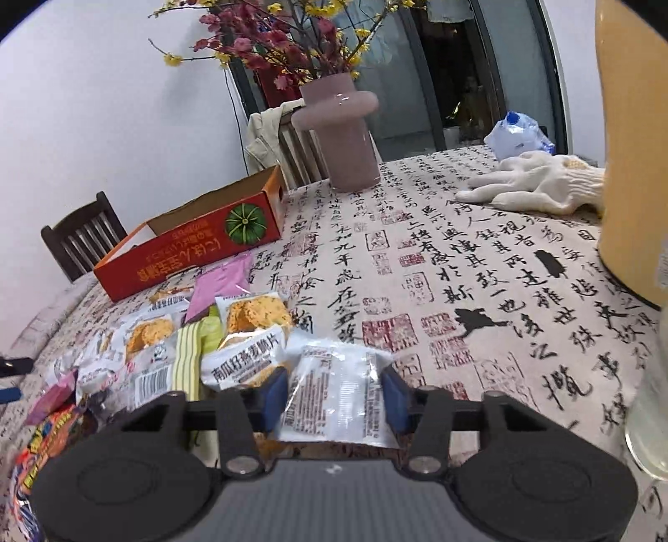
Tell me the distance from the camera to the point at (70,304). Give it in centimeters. About 49.7 centimeters.
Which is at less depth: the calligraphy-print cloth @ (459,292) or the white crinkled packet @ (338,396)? The white crinkled packet.
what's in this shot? A gripper holding a silvery-white packet over a table with a calligraphy-print cloth, with more snack packets, a red box, a flower vase and a glove around it.
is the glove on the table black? no, it's white
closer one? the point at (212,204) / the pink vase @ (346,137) The pink vase @ (346,137).
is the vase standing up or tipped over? standing upright
